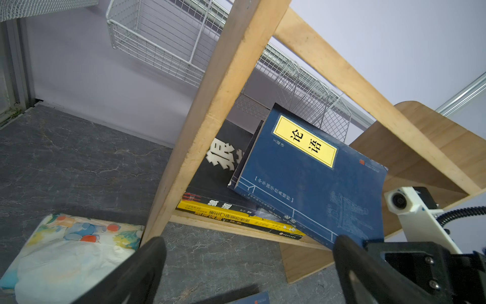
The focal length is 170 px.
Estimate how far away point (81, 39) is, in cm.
38.3
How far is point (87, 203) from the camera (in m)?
0.346
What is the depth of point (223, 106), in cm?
12.2
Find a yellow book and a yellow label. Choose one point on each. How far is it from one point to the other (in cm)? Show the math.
Yellow book: pixel (218, 213), depth: about 21.5 cm
Yellow label: pixel (294, 134), depth: about 21.5 cm
Offset in the image plane: about 13.3 cm
Depth offset = 21.5 - 21.5 = 0.0 cm
Distance = sqrt(offset in the image plane^2 + depth offset^2) = sqrt(13.3^2 + 0.0^2) = 13.3 cm
